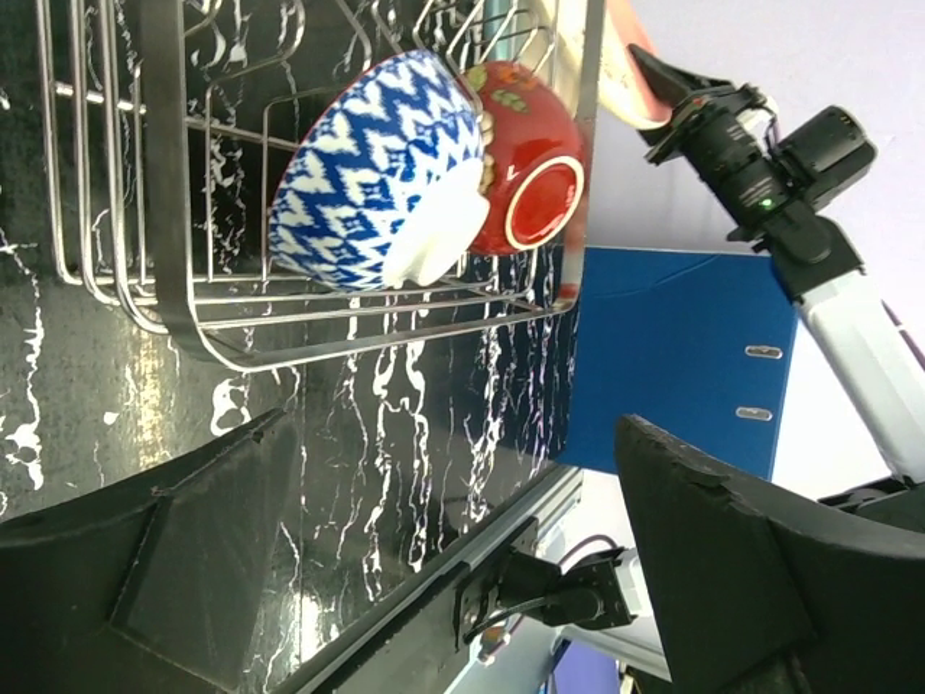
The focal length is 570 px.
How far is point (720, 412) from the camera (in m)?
0.720
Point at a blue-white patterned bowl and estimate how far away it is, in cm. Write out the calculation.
Location: (399, 130)
Opposite edges: (376, 67), (376, 288)
Size in pixels = 288 - 67 = 221 px
Real size ≈ 8.9 cm
Distance = focal length · real size / size in pixels = 570 · 8.9 / 221 = 23.0 cm
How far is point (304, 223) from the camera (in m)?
0.219
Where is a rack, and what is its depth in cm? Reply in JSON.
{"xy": [162, 246], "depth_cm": 13.7}
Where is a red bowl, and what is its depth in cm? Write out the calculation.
Location: (535, 181)
Opposite edges: (524, 67), (529, 250)
Size in pixels = √((529 - 524)² + (250 - 67)²) = 183 px
Real size ≈ 10.2 cm
Distance = focal length · real size / size in pixels = 570 · 10.2 / 183 = 31.8 cm
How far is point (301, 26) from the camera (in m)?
0.289
